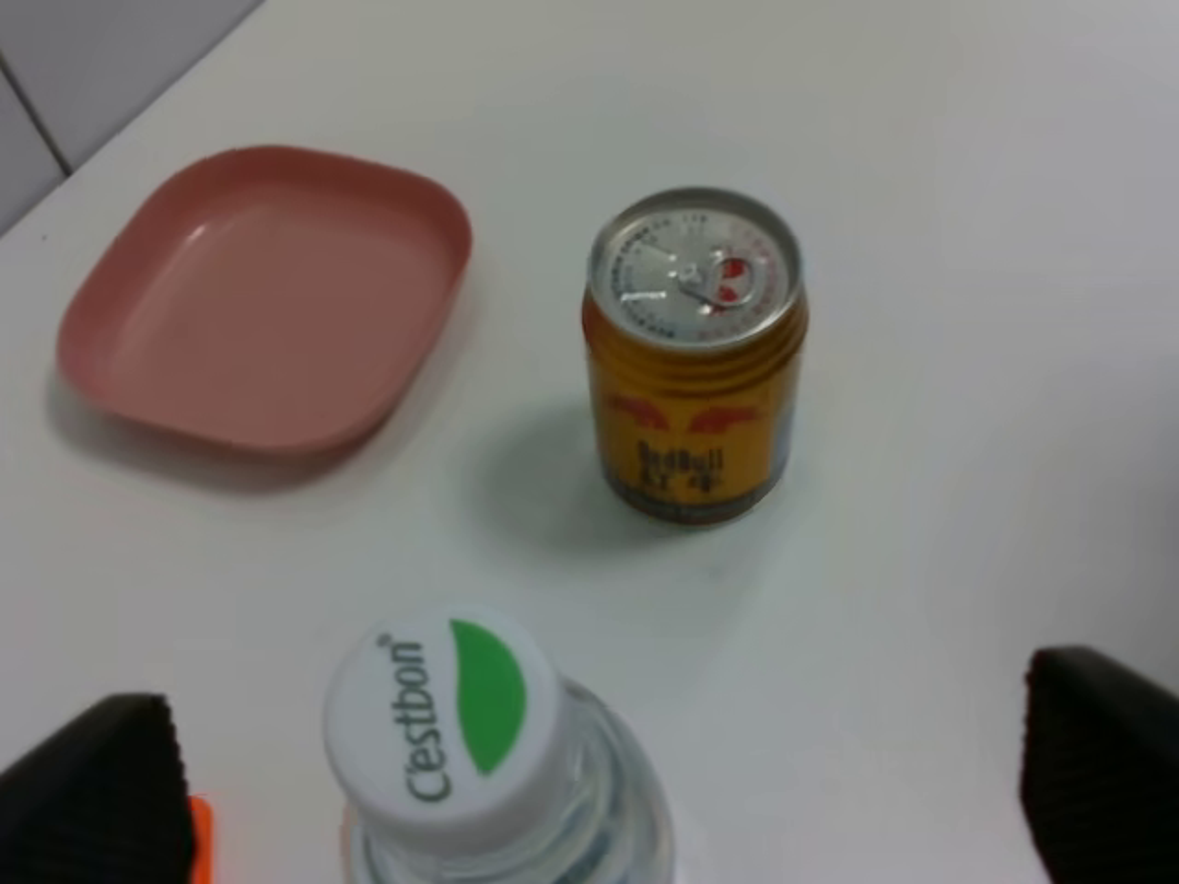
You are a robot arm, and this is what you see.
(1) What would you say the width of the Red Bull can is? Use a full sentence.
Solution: A gripper closing on the Red Bull can needs an opening of about 5.5 centimetres.
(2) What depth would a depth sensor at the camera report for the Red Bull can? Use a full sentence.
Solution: The z-distance from the camera to the Red Bull can is 26.9 centimetres.
